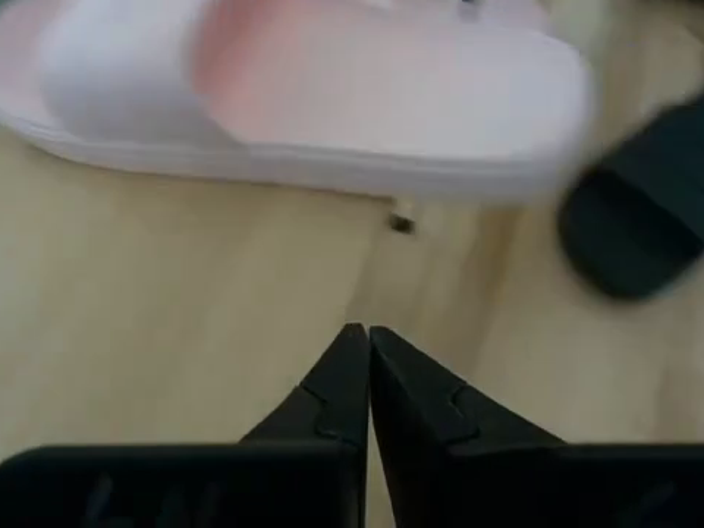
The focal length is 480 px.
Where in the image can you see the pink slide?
(279, 88)

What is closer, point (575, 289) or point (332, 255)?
point (332, 255)

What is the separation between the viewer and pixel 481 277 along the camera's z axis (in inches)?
13.47

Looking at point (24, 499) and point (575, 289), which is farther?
point (575, 289)

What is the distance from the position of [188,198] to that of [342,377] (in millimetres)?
147

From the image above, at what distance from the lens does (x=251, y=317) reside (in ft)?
0.582

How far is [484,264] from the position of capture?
347 mm

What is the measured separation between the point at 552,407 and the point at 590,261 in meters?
0.099

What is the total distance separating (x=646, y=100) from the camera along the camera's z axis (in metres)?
0.410

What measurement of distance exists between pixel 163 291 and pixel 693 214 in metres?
0.315

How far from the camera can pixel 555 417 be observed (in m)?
0.303

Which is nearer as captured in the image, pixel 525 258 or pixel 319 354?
pixel 319 354

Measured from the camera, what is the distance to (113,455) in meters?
0.034

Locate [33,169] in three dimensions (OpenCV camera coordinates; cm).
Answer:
(-14.3, -4.3, 20.4)

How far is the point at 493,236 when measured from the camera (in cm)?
35.6

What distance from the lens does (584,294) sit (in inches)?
13.27

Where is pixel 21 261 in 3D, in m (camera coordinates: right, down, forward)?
(-0.136, -0.001, 0.185)

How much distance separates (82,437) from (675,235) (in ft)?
1.171
